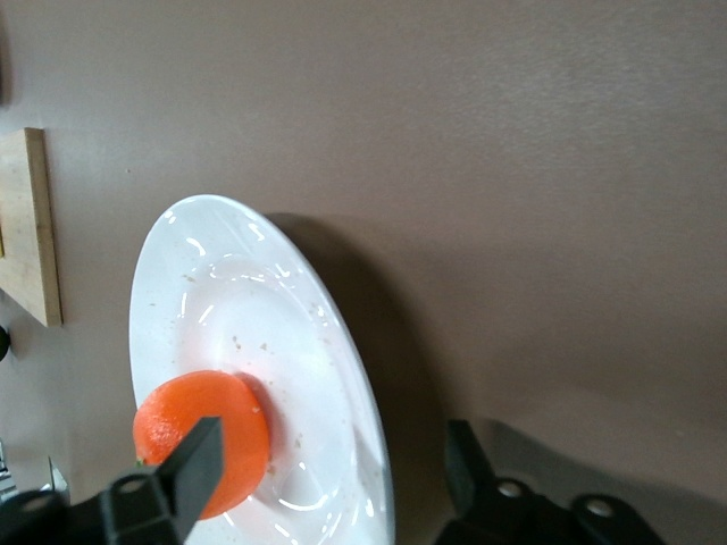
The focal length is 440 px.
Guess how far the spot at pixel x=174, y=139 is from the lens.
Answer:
about 284 mm
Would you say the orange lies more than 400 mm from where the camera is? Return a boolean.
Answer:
false
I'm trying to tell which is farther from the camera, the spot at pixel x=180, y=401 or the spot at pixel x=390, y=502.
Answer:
the spot at pixel x=180, y=401
